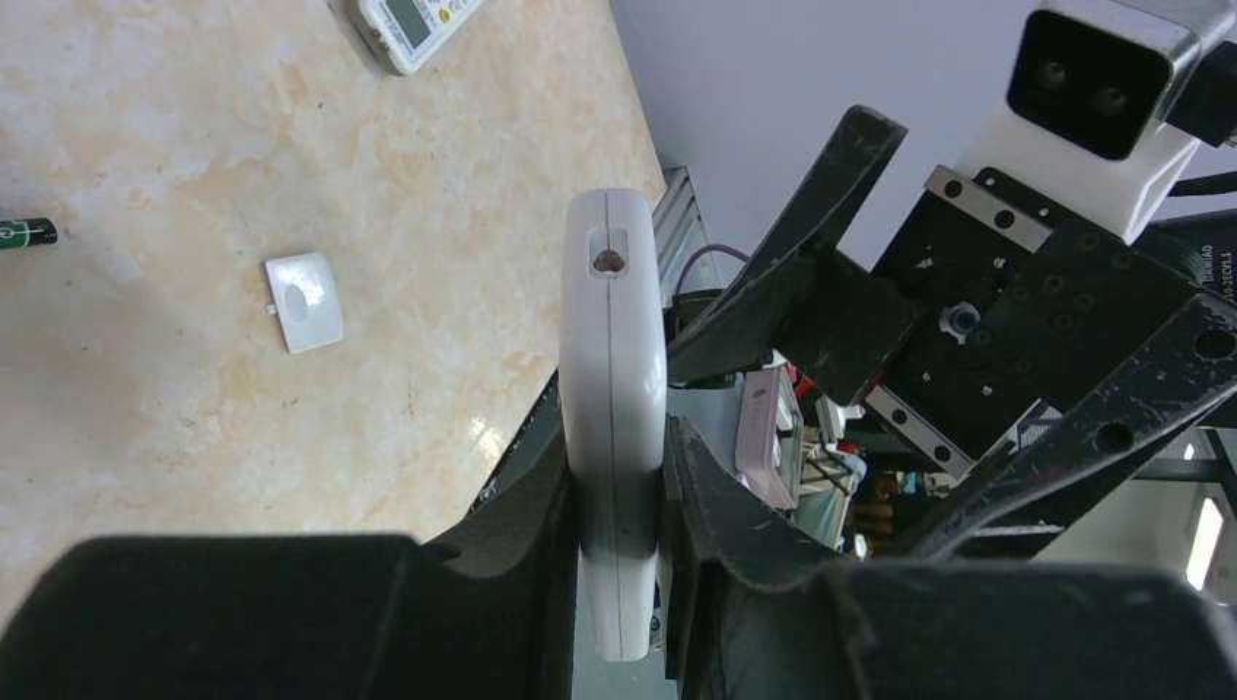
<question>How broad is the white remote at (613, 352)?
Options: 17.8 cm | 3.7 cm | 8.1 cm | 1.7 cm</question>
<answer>1.7 cm</answer>
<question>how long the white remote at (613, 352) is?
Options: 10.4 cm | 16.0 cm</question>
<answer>10.4 cm</answer>
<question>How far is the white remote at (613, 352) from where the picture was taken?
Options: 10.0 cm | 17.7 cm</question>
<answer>10.0 cm</answer>
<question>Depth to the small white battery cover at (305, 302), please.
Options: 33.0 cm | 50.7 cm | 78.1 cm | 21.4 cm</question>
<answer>33.0 cm</answer>
